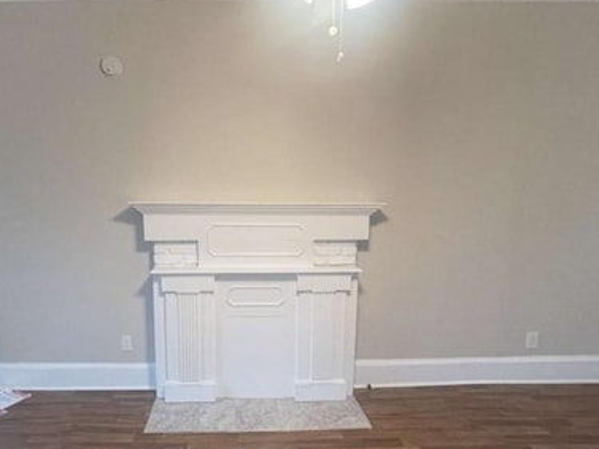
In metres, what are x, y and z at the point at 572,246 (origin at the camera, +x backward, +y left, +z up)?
(-3.58, -1.88, -0.17)

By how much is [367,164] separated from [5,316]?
271 cm

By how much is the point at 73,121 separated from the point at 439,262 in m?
2.66

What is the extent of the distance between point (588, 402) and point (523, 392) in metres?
0.38

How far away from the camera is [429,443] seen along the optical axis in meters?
2.72

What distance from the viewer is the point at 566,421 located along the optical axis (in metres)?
3.08

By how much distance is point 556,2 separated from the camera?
336 cm

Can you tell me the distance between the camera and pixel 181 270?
2998 mm

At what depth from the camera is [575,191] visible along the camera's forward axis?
11.6 feet

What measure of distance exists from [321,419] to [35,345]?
2.03 metres

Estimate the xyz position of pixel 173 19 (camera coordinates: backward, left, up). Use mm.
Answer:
(-3042, 813, 1293)

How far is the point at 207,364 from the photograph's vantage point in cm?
307

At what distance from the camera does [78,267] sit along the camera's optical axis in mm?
3104

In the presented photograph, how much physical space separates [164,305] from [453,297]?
2023 mm

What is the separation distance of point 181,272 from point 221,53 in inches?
56.4

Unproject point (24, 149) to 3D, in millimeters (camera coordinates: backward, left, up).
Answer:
(-2993, 1828, 493)

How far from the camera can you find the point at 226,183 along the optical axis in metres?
3.17

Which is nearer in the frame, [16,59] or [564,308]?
[16,59]

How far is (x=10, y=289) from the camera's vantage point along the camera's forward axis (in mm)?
3048

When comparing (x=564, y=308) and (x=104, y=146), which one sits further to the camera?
(x=564, y=308)
